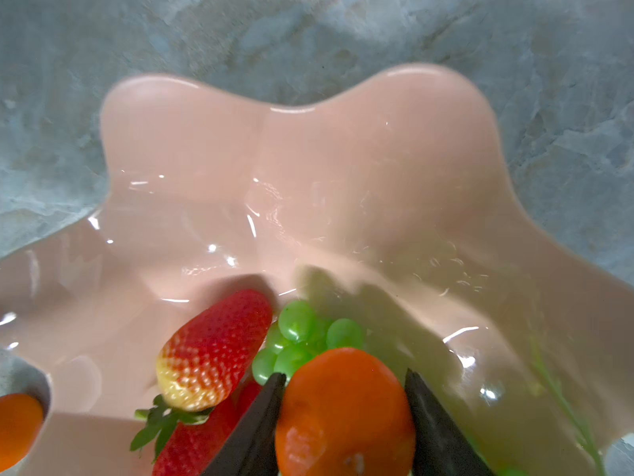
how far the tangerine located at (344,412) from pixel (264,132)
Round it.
My estimate is 9 centimetres.
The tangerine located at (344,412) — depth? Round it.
It's 7 centimetres away.
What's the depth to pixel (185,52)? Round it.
Its depth is about 16 centimetres.
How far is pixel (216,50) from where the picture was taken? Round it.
Maybe 15 centimetres.
